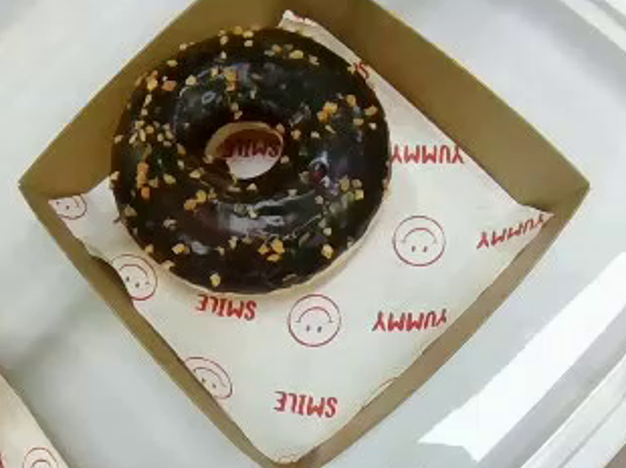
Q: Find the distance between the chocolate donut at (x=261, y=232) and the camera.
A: 8.6 in, roughly.
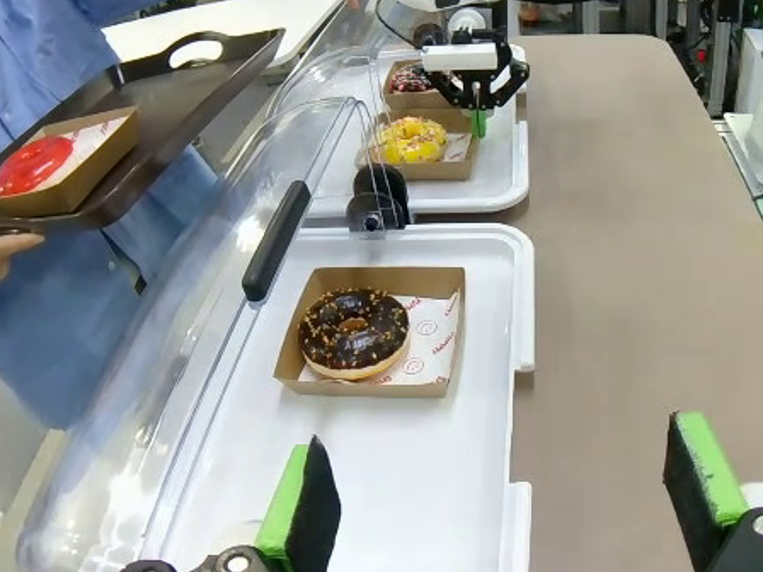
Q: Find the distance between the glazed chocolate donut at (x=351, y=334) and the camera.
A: 19.6 in, roughly.
